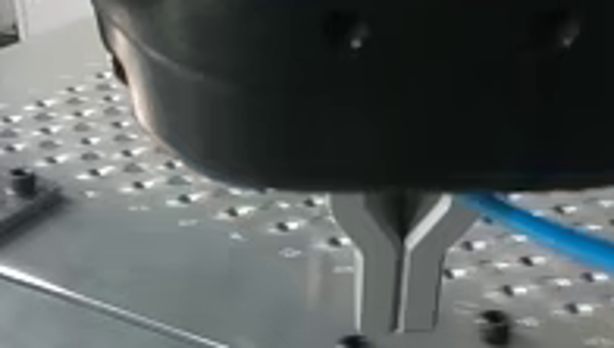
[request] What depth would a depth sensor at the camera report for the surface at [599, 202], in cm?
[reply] 34.3
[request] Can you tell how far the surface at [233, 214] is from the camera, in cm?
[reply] 33.4
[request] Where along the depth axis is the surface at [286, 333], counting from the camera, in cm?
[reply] 26.8
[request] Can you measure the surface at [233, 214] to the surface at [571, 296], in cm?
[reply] 11.9
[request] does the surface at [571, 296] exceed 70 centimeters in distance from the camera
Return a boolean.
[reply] false
